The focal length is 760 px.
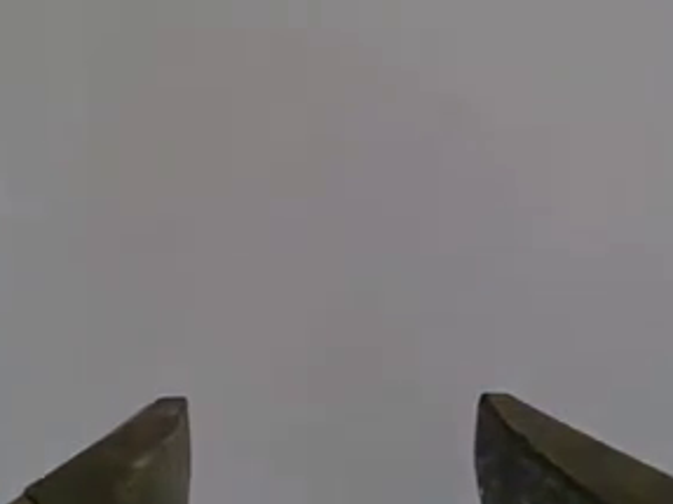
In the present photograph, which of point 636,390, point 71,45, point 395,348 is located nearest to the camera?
point 636,390

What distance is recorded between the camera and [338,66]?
27.6 centimetres

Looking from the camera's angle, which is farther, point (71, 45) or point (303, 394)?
point (71, 45)

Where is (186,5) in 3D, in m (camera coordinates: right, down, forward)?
(-0.060, -0.098, 0.307)

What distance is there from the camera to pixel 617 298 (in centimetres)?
22.7

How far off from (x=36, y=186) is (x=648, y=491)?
0.973ft

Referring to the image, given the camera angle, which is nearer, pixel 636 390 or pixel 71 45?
pixel 636 390

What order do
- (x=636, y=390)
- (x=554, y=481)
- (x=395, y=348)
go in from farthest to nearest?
(x=395, y=348) → (x=636, y=390) → (x=554, y=481)

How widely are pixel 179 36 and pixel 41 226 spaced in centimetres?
9.8

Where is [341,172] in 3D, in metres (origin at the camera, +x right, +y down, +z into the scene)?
(0.001, -0.027, 0.268)

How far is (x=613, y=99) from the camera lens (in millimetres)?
238

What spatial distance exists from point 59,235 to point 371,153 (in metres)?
0.14

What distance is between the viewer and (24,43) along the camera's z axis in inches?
13.39

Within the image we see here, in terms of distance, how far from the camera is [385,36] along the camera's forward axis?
271 millimetres

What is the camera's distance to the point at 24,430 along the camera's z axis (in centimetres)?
30.1

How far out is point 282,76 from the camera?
0.28 metres

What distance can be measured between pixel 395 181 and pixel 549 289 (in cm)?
6.2

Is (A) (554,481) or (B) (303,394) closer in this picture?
(A) (554,481)

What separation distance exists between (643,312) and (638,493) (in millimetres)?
157

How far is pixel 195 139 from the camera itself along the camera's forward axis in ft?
0.96

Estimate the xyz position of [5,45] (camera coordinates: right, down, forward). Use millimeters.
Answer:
(-152, -95, 345)

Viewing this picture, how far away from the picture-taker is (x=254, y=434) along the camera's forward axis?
0.858ft

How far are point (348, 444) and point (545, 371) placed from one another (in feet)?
0.22
